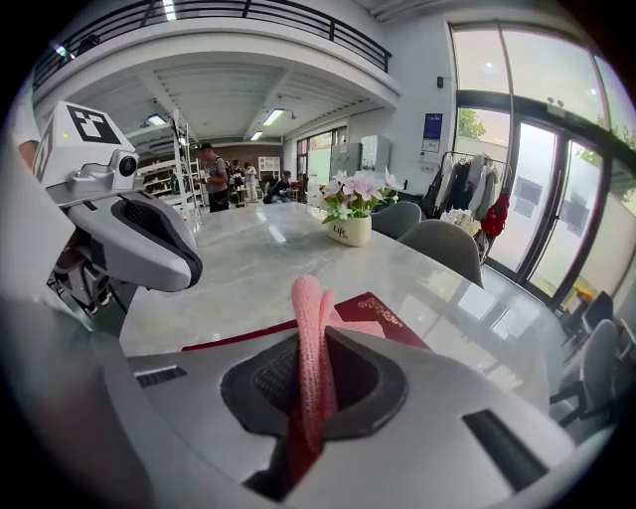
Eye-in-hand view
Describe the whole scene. This is a fisheye view of a bright, high-ceilinged room with an upper balcony and tall glass doors on the right. A gripper holds pink fabric above a glossy pale table with a flower pot on it, and another gripper device is on the left. Clothes hang on a rack near the doors, and several people are in the background.
The point at column 387, row 314 closer than the cloth at column 312, row 338? no
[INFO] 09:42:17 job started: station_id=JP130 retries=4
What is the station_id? JP130
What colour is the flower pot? Cream or off-white
Seen from the camera, which is farther off, the point at column 326, row 173 or the point at column 293, row 365? the point at column 326, row 173
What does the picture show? A gripper holds a piece of folded pink fabric over a pale, shiny table, with a pot of flowers further back.
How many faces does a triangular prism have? Five
